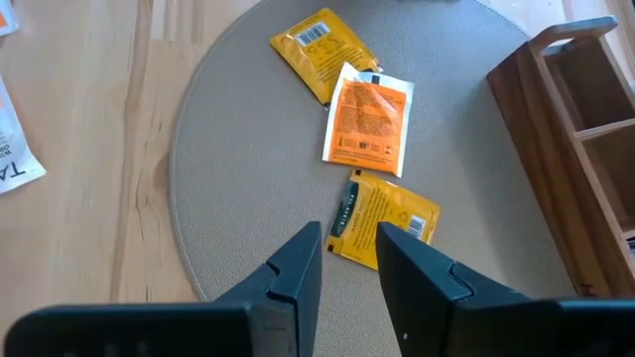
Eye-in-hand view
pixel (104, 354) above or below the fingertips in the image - below
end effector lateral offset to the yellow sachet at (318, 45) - 1.4 centimetres left
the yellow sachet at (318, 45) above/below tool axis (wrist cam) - 6.7 centimetres up
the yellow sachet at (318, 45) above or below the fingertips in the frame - above
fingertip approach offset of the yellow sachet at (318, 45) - 19.0 centimetres
